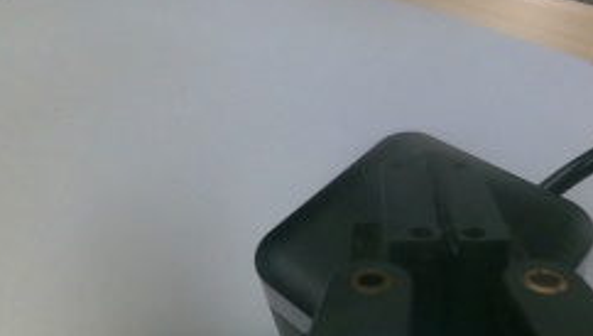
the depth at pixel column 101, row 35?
~34.3 centimeters

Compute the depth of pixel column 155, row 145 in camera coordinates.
~25.1 centimeters

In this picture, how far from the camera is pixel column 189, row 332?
~17.6 centimeters

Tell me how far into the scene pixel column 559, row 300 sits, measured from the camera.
~6.1 centimeters

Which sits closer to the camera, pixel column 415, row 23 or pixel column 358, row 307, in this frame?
pixel column 358, row 307

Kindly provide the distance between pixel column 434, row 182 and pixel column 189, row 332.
~10.9 centimeters

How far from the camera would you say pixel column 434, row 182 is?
~9.8 centimeters

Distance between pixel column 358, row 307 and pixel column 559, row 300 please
~2.5 centimeters

